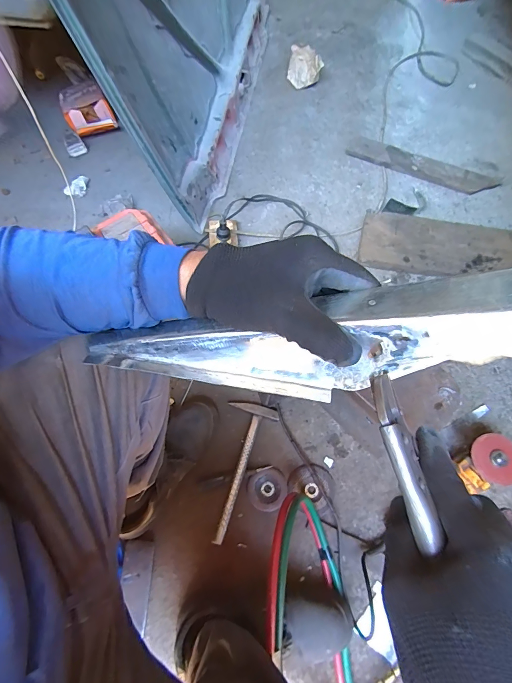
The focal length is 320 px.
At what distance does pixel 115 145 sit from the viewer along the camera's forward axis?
1131 millimetres

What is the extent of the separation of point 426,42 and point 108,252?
1680mm

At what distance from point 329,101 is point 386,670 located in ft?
5.105

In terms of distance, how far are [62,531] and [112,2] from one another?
0.882 meters

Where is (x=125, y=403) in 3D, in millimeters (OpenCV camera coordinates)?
(-153, 73, 373)

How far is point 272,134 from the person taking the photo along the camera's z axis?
1.112 m

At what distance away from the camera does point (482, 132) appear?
1041mm

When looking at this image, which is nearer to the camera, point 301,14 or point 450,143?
point 450,143

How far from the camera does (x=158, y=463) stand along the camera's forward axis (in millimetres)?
524

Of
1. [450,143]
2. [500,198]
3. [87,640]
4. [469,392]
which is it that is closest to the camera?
[87,640]

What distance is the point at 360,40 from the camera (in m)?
1.278

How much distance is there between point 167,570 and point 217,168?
3.418ft

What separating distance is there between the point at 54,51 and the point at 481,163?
60.88 inches

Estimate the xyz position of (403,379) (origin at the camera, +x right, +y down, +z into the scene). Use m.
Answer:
(0.232, 0.060, 0.502)

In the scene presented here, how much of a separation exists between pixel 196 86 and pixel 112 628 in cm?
117.0

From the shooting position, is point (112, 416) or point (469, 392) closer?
point (112, 416)

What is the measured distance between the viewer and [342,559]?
62.7cm

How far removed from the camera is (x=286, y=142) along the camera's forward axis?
3.582 ft

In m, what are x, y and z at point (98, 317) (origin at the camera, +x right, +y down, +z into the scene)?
(-0.144, -0.022, 0.291)

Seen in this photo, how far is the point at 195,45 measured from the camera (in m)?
0.892

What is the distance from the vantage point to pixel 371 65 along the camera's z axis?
3.971 feet

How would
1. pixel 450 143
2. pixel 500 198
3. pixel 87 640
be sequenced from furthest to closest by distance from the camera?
pixel 450 143
pixel 500 198
pixel 87 640

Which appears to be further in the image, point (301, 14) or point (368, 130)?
point (301, 14)
